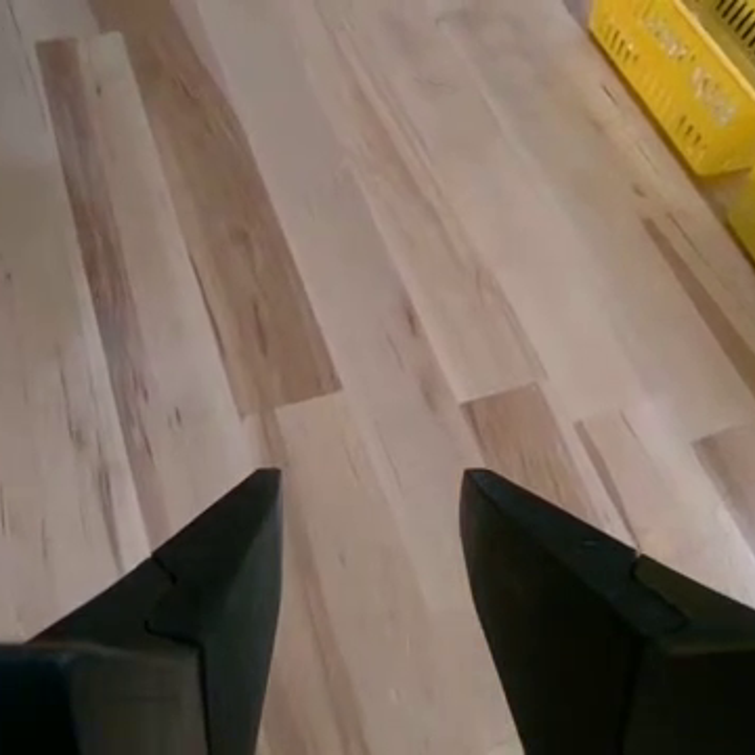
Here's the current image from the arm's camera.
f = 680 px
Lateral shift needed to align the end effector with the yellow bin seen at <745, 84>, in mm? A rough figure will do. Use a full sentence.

Seen from the wrist camera, the yellow bin seen at <745, 84> is offset from the fingertips by 183 millimetres right.

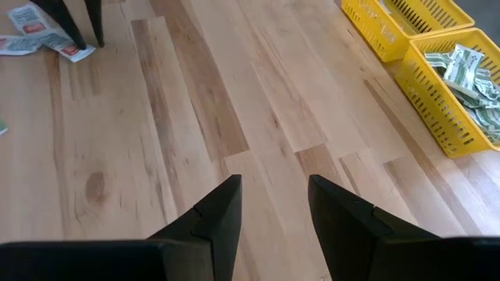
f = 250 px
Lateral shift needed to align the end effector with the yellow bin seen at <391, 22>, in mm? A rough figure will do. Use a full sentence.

Seen from the wrist camera, the yellow bin seen at <391, 22> is offset from the fingertips by 156 millimetres right.

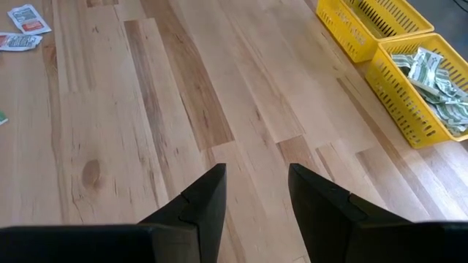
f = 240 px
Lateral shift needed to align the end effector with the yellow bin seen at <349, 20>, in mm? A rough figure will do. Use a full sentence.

Seen from the wrist camera, the yellow bin seen at <349, 20> is offset from the fingertips by 149 millimetres right.

